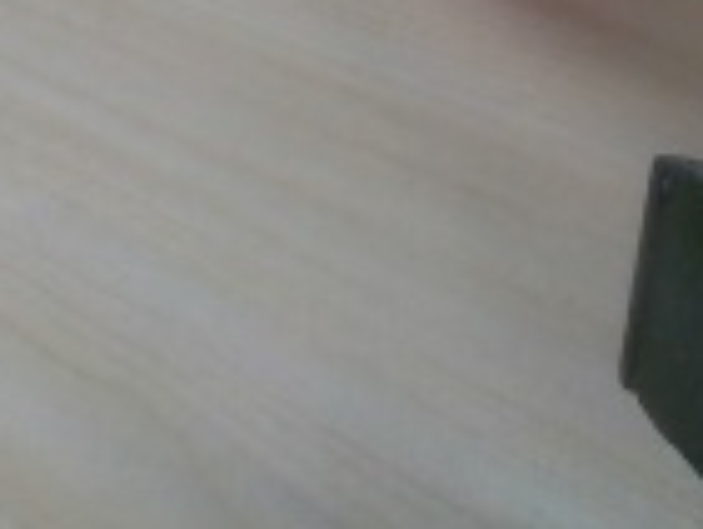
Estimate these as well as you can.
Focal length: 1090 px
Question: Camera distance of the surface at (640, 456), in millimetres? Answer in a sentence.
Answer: The z-distance from the camera to the surface at (640, 456) is 146 millimetres.

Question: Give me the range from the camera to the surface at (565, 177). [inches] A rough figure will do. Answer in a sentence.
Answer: The surface at (565, 177) has a depth from the camera of 7 inches.

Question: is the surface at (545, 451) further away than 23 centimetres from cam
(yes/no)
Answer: no

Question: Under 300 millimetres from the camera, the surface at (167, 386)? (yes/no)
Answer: yes

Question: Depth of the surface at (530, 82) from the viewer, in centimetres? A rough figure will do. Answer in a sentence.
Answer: From where the picture was taken, the surface at (530, 82) is about 18 centimetres away.

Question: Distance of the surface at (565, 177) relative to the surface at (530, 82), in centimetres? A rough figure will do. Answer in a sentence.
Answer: The 3D distance between the surface at (530, 82) and the surface at (565, 177) comes to 2 centimetres.

